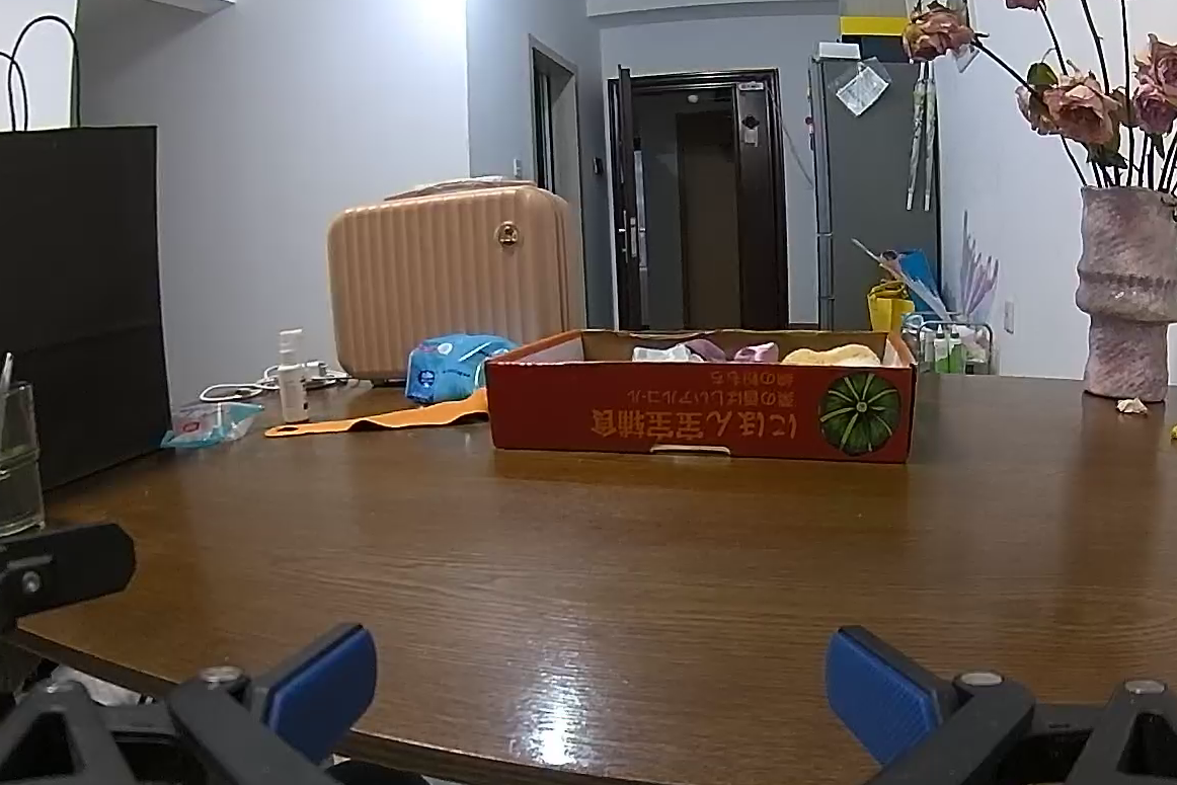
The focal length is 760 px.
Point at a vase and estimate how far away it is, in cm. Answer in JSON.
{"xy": [1127, 294], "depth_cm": 65.6}
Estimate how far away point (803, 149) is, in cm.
450.0
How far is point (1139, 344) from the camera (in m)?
0.67
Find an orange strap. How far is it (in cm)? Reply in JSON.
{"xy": [424, 413], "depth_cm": 72.6}
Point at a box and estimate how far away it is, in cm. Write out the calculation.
Pixel: (576, 390)
Edge pixels: (487, 382), (914, 398)
Span in pixels = sqrt((914 - 487)^2 + (398 - 382)^2) = 427 px
True span: about 31.9 cm
Depth = focal length * true span / span in pixels = 760 * 31.9 / 427 = 56.8 cm
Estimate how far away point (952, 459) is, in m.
0.51
